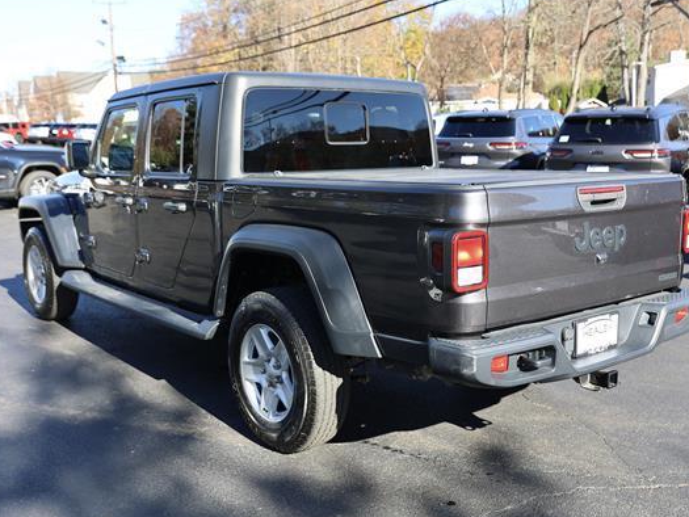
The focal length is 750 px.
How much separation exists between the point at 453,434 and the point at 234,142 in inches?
79.8

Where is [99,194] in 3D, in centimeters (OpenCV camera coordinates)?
(-181, -47, 559)

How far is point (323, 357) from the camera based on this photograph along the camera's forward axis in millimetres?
3609

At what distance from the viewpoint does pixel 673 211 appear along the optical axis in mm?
3920

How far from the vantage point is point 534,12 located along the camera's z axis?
33.0 m

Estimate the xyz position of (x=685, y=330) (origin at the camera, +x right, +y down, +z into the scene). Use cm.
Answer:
(180, 38, 392)

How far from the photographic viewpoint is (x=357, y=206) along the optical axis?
3315 mm

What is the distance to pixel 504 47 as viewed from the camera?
129ft

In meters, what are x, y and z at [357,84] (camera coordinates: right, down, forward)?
(0.09, -1.14, 4.92)

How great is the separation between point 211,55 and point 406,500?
2234 inches

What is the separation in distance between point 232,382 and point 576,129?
8.65 meters

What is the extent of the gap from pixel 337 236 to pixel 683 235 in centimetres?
196

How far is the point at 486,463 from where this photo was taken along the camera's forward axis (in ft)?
12.2

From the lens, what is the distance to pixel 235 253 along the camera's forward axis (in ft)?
13.2

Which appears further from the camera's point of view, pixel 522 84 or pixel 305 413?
pixel 522 84

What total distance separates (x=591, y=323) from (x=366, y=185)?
1.22 meters

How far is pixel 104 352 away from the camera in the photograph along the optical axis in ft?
18.9

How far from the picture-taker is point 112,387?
4961mm

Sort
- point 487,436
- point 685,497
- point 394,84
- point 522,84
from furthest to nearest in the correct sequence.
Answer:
point 522,84, point 394,84, point 487,436, point 685,497

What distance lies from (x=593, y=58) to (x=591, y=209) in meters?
60.6

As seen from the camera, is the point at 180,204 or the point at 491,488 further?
the point at 180,204

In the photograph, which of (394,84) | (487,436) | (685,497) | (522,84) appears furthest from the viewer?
(522,84)

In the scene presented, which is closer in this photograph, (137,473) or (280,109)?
(137,473)
